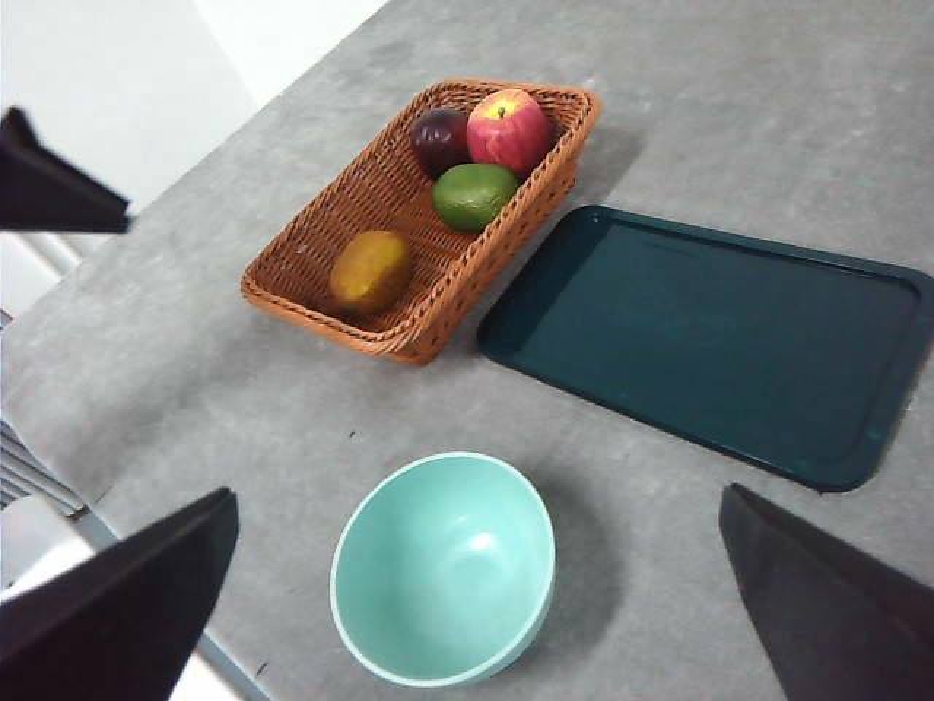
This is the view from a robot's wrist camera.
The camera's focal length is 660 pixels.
Prompt: Which side of the frame should the arm head for if it wants to avoid the dark green tray at pixel (777, 354): right or left?
Response: Left

Prompt: Is the right half of the image free of the dark green tray at pixel (777, 354)?
Response: No

